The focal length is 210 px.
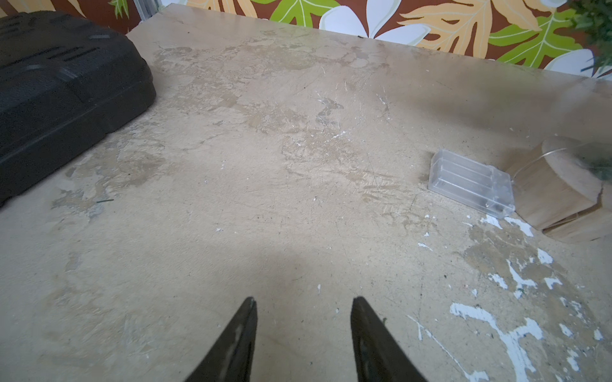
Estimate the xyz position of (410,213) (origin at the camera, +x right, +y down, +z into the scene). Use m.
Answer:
(0.107, 0.024, 0.216)

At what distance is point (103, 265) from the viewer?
0.530ft

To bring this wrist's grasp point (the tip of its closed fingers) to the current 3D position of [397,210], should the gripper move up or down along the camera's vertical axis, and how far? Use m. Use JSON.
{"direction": "up", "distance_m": 0.030}

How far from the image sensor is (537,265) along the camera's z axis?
19.9 cm

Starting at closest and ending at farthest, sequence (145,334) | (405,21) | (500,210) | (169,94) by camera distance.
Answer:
(145,334) → (500,210) → (169,94) → (405,21)

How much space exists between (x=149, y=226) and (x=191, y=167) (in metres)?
0.065

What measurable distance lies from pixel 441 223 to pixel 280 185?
166 mm

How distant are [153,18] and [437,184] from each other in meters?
0.546

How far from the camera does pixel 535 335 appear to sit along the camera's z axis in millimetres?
166

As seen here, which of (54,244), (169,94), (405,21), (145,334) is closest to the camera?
(145,334)

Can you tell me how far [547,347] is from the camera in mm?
162

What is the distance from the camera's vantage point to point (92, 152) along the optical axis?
0.713 ft

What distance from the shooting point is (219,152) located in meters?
0.235

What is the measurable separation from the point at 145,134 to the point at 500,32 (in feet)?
2.142

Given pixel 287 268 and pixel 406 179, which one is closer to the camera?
pixel 287 268

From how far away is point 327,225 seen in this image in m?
0.199

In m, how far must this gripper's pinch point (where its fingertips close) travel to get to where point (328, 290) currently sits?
0.079

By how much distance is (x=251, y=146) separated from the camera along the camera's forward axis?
24.4 cm

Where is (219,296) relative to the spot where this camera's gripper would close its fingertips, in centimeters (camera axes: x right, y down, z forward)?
(-6.3, 2.4, 6.3)

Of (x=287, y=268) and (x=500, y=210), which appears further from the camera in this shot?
(x=500, y=210)

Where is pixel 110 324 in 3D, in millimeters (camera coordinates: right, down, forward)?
(-130, 85, 143)

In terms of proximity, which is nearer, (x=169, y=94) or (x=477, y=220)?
(x=477, y=220)

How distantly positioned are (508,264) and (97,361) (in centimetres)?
32.4

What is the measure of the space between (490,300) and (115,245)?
30.7 centimetres

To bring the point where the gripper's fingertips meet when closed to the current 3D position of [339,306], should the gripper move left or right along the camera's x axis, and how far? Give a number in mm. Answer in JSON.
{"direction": "right", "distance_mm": 26}

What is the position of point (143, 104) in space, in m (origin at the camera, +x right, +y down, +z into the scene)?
(-0.187, -0.092, 0.248)

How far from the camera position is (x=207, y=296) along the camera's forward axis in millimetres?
157
